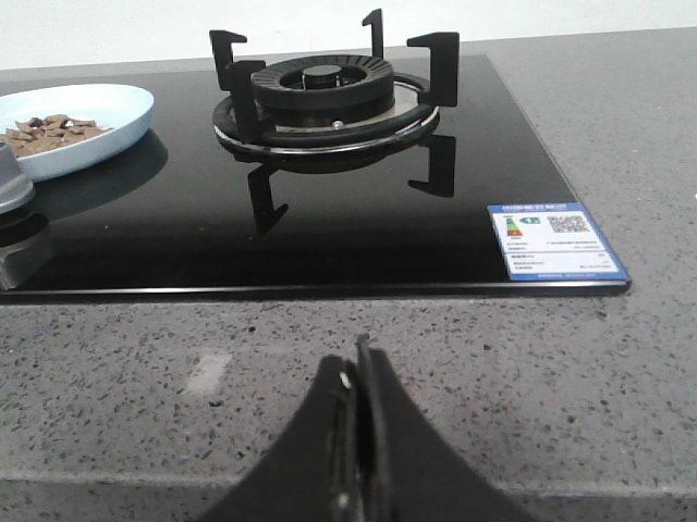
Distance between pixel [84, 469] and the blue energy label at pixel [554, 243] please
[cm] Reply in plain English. 20 cm
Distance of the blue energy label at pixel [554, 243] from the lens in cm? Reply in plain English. About 24 cm.
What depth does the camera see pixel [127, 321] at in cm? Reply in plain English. It's 23 cm away.
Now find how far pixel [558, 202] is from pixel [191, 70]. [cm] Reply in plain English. ~50 cm
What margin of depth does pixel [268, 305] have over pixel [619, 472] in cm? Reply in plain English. Pixel [268, 305] is farther by 8 cm.
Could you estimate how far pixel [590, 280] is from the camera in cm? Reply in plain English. Close to 22 cm.
